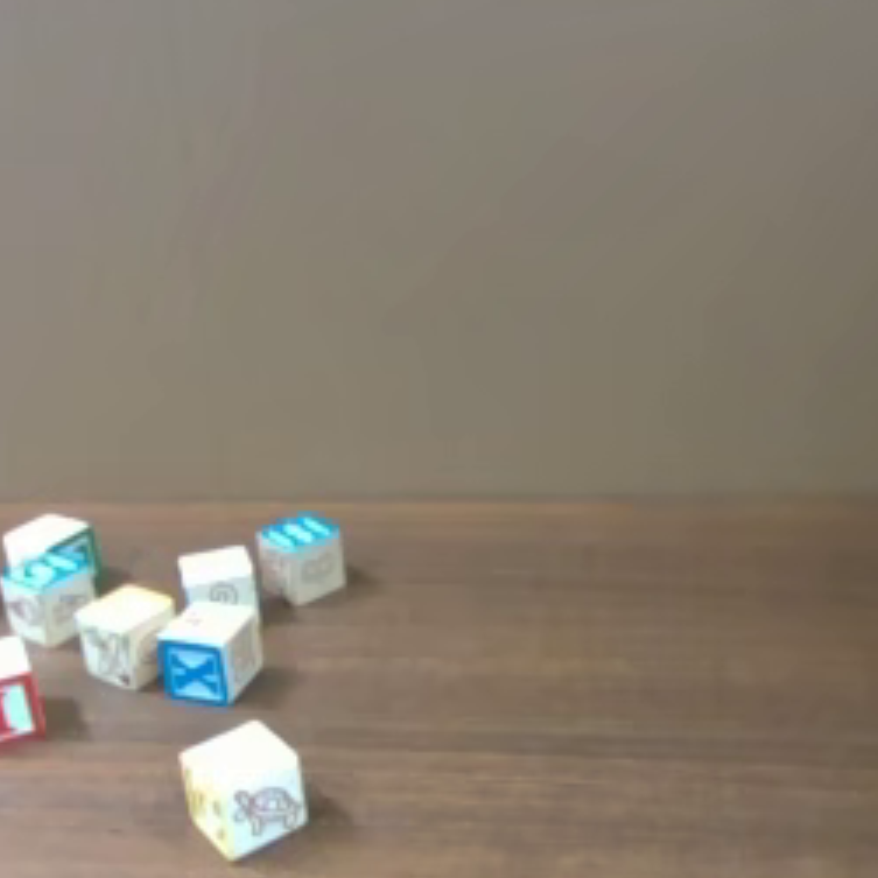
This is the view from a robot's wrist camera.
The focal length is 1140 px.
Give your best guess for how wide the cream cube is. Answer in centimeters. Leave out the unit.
4.2

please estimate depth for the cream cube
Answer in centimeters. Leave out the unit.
37.0

